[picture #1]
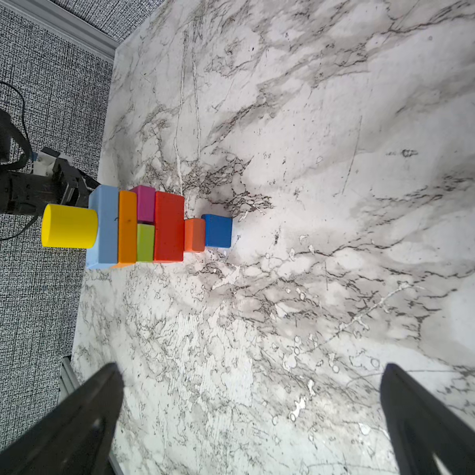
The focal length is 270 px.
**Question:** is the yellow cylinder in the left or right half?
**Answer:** left

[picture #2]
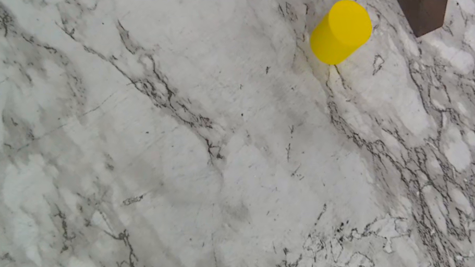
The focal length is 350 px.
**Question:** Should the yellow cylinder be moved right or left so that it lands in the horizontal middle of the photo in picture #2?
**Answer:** left

